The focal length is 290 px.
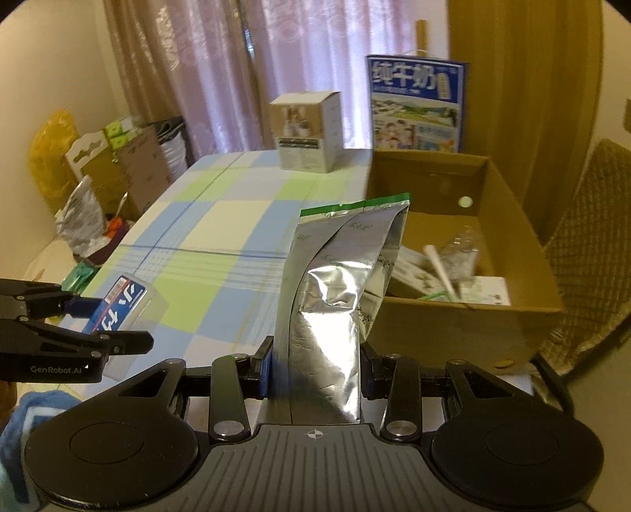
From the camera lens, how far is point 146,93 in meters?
1.45

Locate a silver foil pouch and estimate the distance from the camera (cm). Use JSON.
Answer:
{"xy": [335, 283], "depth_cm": 11.9}

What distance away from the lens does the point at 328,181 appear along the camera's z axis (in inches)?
25.93

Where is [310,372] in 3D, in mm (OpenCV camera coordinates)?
(-1, 35, 100)

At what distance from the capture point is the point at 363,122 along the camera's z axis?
4.726 feet

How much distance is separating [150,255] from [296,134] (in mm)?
426

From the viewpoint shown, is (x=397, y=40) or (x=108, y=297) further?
(x=397, y=40)

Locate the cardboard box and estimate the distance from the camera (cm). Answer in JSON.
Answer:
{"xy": [512, 221], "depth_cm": 33.8}

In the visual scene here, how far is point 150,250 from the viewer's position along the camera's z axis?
56.1cm

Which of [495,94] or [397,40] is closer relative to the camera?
[495,94]

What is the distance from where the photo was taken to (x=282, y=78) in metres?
1.32

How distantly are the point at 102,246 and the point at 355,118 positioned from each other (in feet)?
4.57

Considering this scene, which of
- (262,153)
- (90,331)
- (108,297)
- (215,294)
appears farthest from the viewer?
(262,153)

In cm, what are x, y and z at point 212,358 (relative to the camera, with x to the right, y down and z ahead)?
(-13.5, 11.5, 36.9)

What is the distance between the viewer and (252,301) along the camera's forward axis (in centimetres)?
43.6

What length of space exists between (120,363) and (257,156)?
2.496 ft

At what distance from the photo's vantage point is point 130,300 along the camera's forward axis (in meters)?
0.21

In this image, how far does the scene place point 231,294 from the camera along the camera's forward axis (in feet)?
1.48

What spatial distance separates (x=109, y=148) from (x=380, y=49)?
149.2cm
